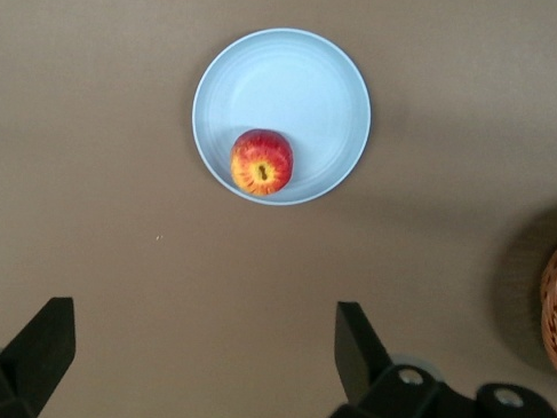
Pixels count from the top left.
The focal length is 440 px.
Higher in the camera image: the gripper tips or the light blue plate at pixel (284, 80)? the light blue plate at pixel (284, 80)
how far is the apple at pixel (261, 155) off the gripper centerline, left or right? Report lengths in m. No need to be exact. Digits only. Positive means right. 0.04
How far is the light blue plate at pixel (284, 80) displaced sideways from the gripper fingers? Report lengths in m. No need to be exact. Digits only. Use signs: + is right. 0.07
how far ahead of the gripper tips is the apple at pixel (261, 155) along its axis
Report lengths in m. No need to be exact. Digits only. 0.31
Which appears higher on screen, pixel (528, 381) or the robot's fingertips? the robot's fingertips
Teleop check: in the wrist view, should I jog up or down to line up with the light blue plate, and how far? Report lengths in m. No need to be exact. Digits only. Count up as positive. 0.12
